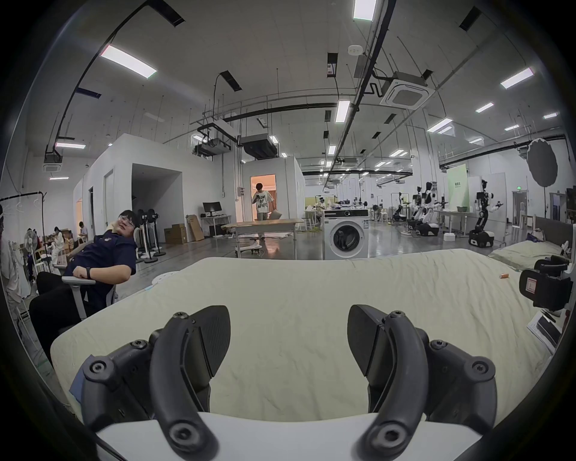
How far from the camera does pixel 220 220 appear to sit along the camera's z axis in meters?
6.609

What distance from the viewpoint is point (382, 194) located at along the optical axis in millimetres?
7457

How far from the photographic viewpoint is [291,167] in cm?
693.1

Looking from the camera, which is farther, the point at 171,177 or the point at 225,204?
the point at 225,204

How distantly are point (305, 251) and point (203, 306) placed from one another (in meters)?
3.137

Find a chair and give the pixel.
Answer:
[79,281]

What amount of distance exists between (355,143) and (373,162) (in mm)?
1495

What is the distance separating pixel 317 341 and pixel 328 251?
1.860 m

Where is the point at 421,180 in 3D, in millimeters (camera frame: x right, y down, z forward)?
(5450, -2050, 5373)

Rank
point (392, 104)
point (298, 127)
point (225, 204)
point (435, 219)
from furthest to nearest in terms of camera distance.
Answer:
1. point (298, 127)
2. point (225, 204)
3. point (435, 219)
4. point (392, 104)

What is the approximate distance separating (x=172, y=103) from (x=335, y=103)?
19.315 ft

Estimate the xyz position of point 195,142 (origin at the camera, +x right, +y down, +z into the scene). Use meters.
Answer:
(-4.792, -4.548, 7.167)

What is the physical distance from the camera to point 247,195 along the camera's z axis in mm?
7350

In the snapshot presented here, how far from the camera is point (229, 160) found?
21.186ft

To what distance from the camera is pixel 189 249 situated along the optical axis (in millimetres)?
4077

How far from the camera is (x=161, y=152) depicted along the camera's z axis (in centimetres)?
372.0

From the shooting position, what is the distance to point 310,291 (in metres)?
0.632

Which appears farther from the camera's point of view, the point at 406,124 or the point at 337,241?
the point at 406,124
